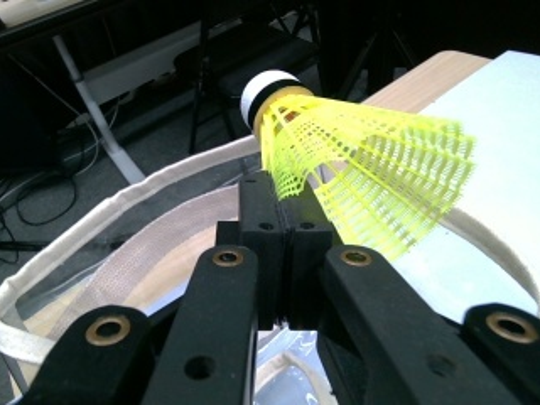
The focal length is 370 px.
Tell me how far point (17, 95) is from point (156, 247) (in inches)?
52.50

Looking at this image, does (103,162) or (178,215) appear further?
(103,162)

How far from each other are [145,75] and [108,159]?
16.85 inches

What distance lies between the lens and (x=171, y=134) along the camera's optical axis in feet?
5.726

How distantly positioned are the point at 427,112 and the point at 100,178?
4.774 ft

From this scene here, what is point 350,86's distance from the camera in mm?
1558

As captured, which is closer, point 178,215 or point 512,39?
point 178,215

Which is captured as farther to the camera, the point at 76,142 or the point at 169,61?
the point at 76,142

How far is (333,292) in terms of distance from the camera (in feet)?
0.244

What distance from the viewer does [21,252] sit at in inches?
53.17

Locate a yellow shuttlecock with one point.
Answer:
(361, 169)

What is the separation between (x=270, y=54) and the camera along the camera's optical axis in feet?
3.954

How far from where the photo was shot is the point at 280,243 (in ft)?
0.277

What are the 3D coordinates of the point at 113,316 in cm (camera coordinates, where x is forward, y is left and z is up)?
(6.2, 2.7, -2.0)

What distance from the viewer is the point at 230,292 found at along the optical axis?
0.065 meters

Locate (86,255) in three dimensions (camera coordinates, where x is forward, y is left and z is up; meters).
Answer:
(0.201, 0.104, -0.030)

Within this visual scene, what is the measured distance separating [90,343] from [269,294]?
0.042 m

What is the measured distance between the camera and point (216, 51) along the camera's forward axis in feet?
4.154
